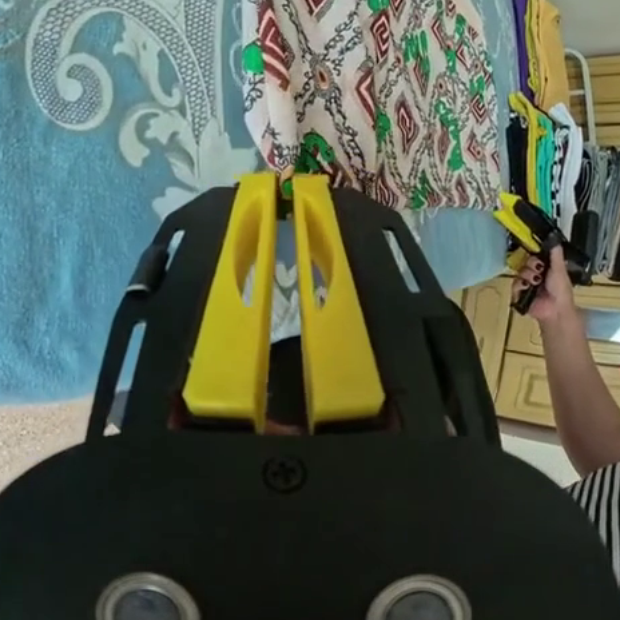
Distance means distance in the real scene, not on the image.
How far from pixel (68, 197) is pixel (84, 291)? Round it.
~2 inches
Camera-wise, pixel (56, 8) or pixel (26, 390), which is closer?
Pixel (56, 8)
distance from camera to pixel (68, 197)? Round it.
~6 inches
Give me the depth of pixel (179, 190). Round it.
~7 inches
I need to know if pixel (492, 44) is closer than 20 inches to the camera.
No
